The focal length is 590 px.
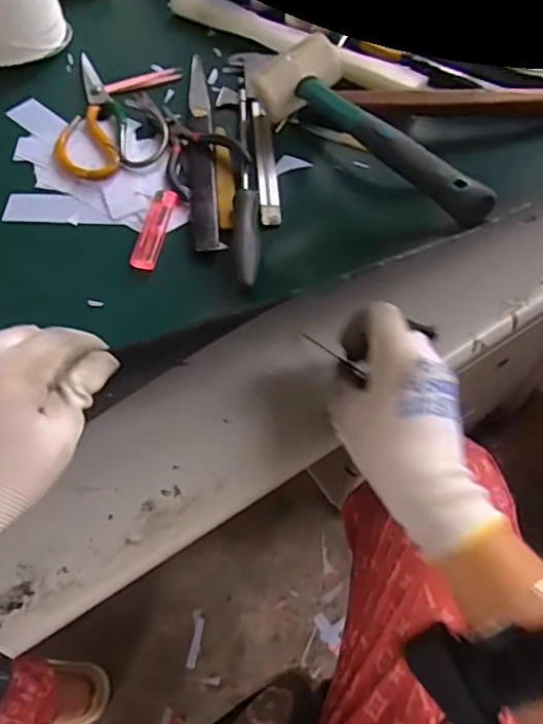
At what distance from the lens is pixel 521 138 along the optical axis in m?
0.524

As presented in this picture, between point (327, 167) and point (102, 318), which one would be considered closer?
point (102, 318)

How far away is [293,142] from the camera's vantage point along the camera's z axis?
560 mm

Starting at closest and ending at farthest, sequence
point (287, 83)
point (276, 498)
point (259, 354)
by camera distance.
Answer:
point (259, 354) < point (287, 83) < point (276, 498)

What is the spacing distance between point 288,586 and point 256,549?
0.089 metres

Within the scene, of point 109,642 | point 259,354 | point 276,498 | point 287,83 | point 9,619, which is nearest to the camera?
point 9,619

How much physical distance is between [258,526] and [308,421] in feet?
2.495

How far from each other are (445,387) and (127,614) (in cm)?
89.1

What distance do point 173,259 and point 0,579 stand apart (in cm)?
26.8

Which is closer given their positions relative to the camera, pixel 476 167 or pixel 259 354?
pixel 259 354

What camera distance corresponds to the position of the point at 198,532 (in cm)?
38.9

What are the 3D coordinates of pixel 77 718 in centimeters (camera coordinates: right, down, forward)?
(-30.6, 56.1, 92.9)

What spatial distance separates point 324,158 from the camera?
1.807 feet

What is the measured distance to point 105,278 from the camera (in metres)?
0.479

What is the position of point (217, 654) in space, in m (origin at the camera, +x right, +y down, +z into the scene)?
(-0.094, 0.507, 1.021)

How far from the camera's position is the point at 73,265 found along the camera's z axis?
1.604 ft

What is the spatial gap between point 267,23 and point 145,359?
470 millimetres

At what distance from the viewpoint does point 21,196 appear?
1.718 ft

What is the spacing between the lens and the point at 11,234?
0.506 meters

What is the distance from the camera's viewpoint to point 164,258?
1.603ft

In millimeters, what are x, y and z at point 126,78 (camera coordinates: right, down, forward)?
(-148, -291, 605)

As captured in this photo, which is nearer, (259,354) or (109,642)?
(259,354)

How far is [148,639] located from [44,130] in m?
0.838
